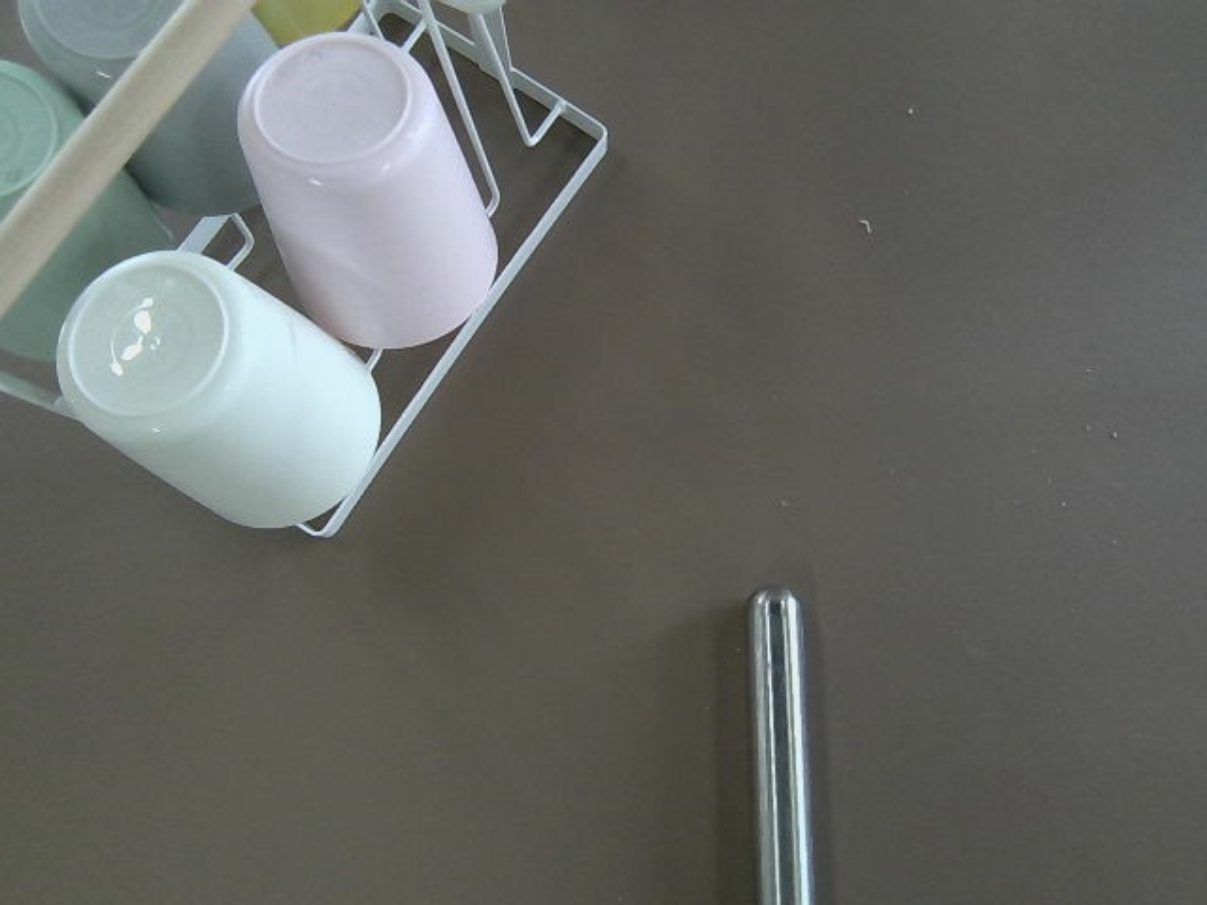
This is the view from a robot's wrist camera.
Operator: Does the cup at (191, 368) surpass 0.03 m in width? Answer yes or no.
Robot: Yes
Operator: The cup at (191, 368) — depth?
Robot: That's 9.3 in.
